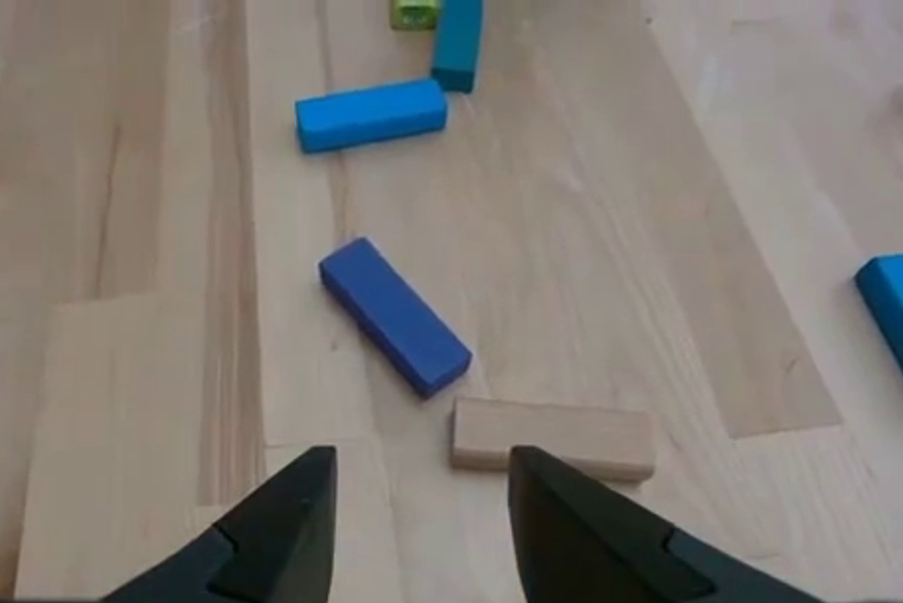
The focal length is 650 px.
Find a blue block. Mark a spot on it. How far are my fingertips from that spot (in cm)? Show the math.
Where the fingertips would meet: at (422, 469), depth ≈ 10.9 cm
Blue block: at (429, 356), depth ≈ 26.2 cm
Ahead = object depth − fingertip depth = 26.2 − 10.9 = 15.3 cm
Right of the fingertips ≈ 1.8 cm
Down from the fingertips ≈ -2.0 cm
Total distance = √(ahead² + right² + down²) = √(15.3² + 1.8² + (-2.0)²) = 15.5 cm
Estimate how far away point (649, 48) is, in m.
0.365
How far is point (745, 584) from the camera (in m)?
0.061
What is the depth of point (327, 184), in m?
0.322
